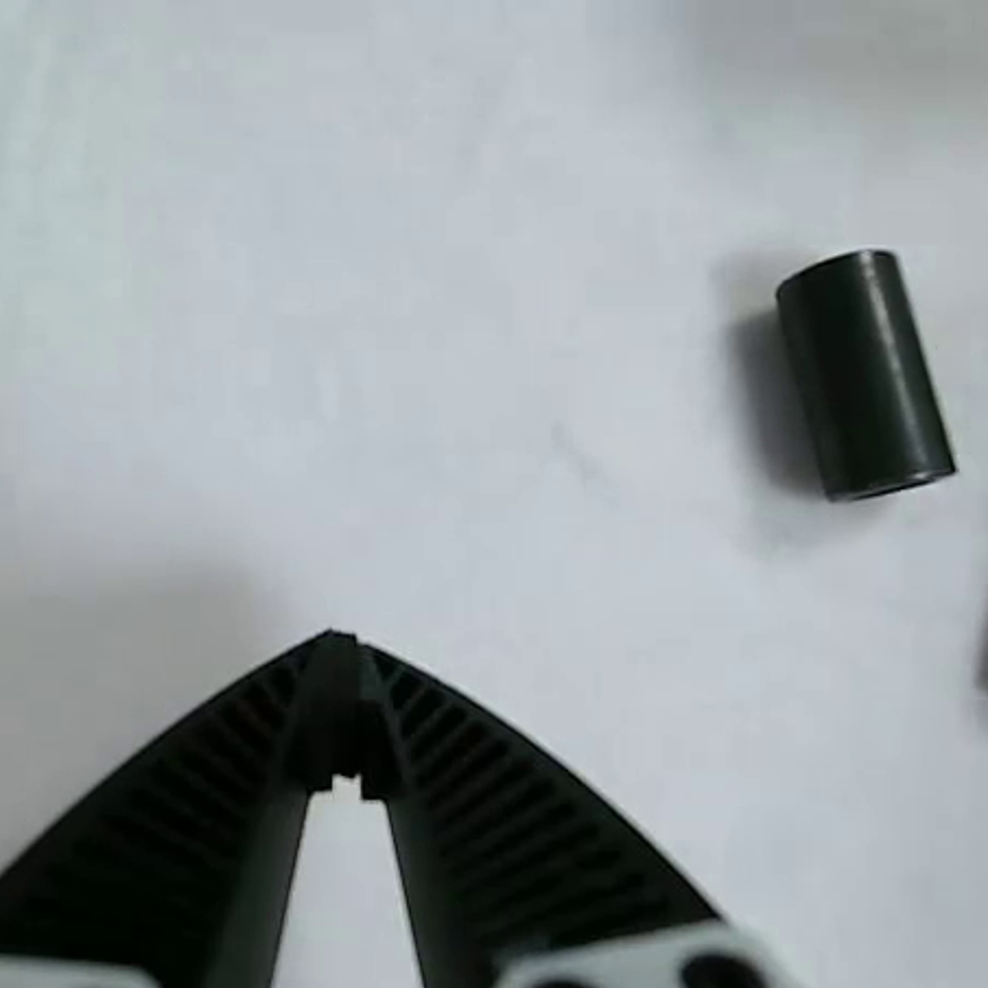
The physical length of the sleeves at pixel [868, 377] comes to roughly 1.4 inches.
